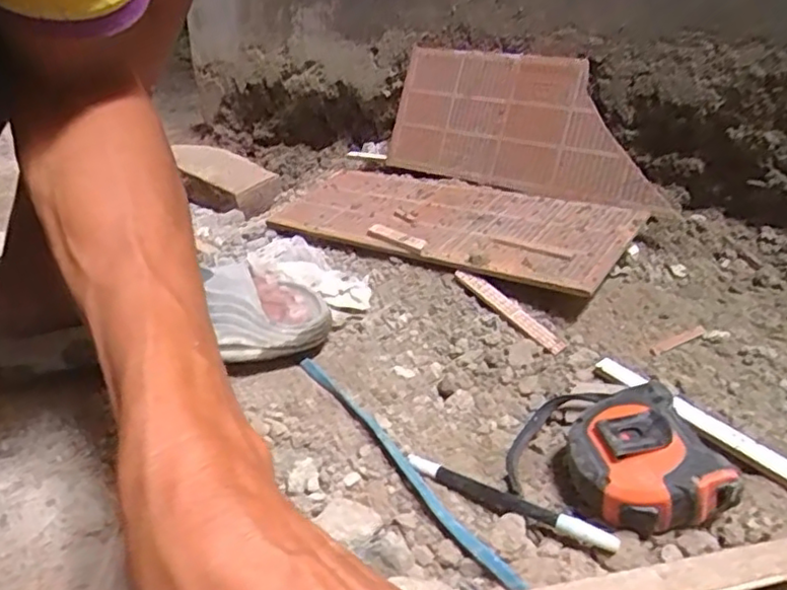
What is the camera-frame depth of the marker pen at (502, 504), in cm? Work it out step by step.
Edges: (410, 463), (620, 545)
True size parallel to the image plane ≈ 14.6 cm
Apparent size = √((620 - 410)² + (545 - 463)²) = 225 px
Focal length ≈ 650 px
Depth = focal length × true size / apparent size = 650 × 14.6 / 225 = 42.2 cm
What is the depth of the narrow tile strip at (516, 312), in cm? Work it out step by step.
Edges: (459, 270), (562, 350)
True size parallel to the image plane ≈ 11.8 cm
Apparent size = √((562 - 459)² + (350 - 270)²) = 130 px
Depth = focal length × true size / apparent size = 650 × 11.8 / 130 = 59.0 cm
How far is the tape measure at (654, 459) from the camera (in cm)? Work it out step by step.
Edges: (593, 405), (698, 526)
True size parallel to the image plane ≈ 10.2 cm
Apparent size = √((698 - 593)² + (526 - 405)²) = 160 px
Depth = focal length × true size / apparent size = 650 × 10.2 / 160 = 41.4 cm
